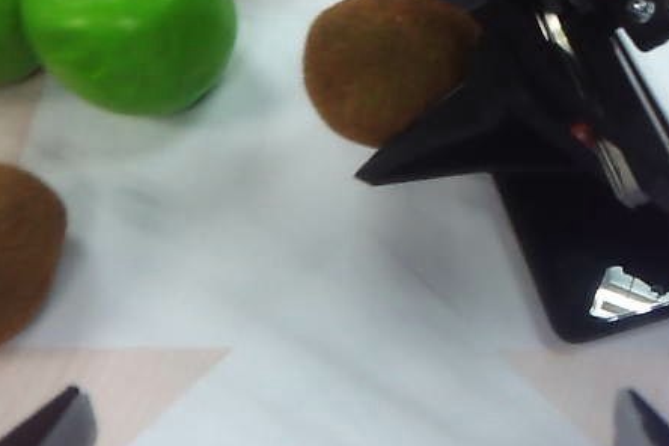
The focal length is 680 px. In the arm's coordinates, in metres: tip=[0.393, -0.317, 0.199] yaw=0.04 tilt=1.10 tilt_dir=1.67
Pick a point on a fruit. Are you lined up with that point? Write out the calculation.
Fruit: pixel (128, 6)
Going straight down, the gripper lands: below the image
Offset right in the image ≈ -0.108 m
Offset up in the image ≈ 0.155 m
Image right, in the arm's axes = (cos(yaw), sin(yaw)) = (cos(0.04), sin(0.04)) = (0.999, 0.040)
Image up, in the arm's axes = (-sin(yaw), cos(yaw)) = (-0.040, 0.999)
Move = offset right * image right + offset up * image up = -0.108 * (0.999, 0.040) + 0.155 * (-0.040, 0.999) = (-0.114, 0.151) m
New position = tip + move = (0.393, -0.317) + (-0.114, 0.151) = (0.279, -0.166) m
Distance to move = sqrt((-0.114)^2 + 0.151^2) = 0.189 m
Lined up (within 0.02 m)? 0.189 >= 0.02, so no
